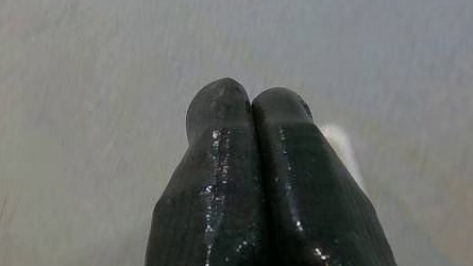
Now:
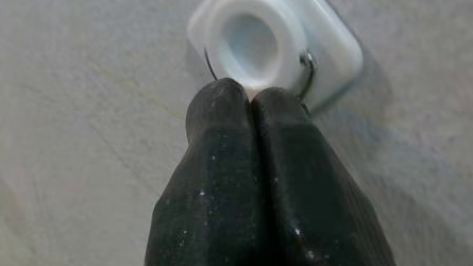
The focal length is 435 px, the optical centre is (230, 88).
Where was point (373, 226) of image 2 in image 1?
on the gripper
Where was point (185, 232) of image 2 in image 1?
on the gripper
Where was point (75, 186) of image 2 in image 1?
[51, 222]
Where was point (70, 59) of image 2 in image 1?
[105, 116]
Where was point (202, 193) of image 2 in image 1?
on the gripper
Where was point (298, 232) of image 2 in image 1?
on the gripper
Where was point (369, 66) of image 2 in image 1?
hidden
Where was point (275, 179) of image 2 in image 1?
on the gripper
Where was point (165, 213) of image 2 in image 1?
on the gripper
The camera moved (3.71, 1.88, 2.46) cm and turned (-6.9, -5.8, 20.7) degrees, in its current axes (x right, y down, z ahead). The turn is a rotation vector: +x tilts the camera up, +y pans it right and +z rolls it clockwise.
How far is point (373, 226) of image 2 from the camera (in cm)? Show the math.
In image 1: it moves with the camera, so can't triangulate
Depth ≈ 6.5 cm
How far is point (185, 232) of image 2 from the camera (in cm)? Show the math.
In image 1: it moves with the camera, so can't triangulate
Depth ≈ 5.9 cm
